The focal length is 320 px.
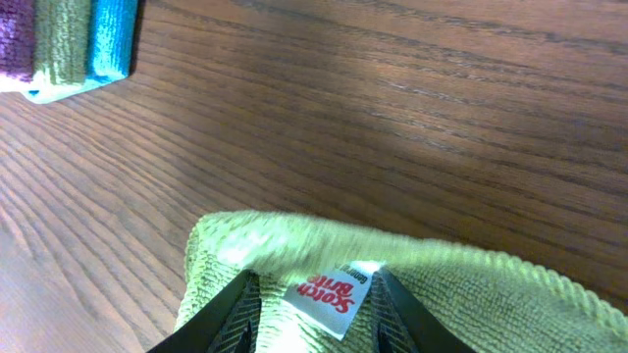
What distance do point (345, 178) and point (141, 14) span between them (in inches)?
6.56

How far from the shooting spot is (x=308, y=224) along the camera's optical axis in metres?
0.108

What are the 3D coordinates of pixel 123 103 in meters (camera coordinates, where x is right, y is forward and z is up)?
(-0.117, 0.198, 0.045)

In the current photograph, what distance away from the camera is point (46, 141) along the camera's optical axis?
24.2cm

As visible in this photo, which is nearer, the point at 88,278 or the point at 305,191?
the point at 305,191

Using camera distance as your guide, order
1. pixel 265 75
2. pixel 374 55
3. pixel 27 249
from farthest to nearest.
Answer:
pixel 27 249, pixel 265 75, pixel 374 55

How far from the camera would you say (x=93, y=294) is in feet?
0.675

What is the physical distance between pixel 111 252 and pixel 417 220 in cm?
18.7

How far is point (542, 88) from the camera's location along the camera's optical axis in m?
0.098

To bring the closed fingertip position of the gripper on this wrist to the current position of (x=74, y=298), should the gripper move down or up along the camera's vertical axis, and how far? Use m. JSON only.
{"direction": "down", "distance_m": 0.050}

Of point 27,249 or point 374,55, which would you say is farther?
point 27,249

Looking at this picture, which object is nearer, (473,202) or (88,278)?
(473,202)

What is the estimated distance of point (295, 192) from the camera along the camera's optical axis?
0.137 meters

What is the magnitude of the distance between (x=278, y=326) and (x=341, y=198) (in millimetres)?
53

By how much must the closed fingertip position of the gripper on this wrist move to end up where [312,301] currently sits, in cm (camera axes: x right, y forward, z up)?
(0.1, -0.6, -0.1)

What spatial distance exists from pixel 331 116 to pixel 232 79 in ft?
0.191

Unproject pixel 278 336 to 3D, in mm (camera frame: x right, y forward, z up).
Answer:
(-10, 96, -49)

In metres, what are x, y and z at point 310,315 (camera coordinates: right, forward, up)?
(0.000, 0.087, -0.039)

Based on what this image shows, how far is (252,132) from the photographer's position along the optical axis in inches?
5.88

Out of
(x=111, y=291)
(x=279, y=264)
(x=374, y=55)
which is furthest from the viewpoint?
(x=111, y=291)

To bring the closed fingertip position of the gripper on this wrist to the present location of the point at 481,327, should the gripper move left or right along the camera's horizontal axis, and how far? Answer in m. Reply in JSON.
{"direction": "right", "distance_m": 0.051}

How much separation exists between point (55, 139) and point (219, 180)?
167 millimetres

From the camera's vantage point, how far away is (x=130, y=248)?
0.189m

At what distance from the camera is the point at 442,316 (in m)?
0.098

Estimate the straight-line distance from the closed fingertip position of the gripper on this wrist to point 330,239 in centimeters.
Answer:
1.7

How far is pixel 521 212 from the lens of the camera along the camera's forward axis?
99 mm

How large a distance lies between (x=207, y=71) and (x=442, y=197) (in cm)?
12.9
